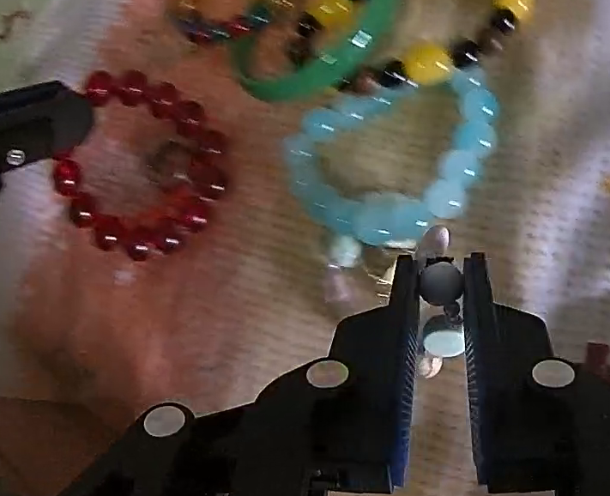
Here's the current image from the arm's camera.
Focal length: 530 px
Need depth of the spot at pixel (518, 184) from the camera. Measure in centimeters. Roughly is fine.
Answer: 15 cm.
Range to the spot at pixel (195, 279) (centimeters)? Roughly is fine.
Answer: 19 cm.
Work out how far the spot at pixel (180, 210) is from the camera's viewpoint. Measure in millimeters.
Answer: 190 mm.
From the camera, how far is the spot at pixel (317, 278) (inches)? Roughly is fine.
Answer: 7 in.
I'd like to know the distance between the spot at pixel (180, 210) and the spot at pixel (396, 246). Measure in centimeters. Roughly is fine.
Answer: 8 cm.
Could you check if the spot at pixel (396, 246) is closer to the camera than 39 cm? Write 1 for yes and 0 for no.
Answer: 1
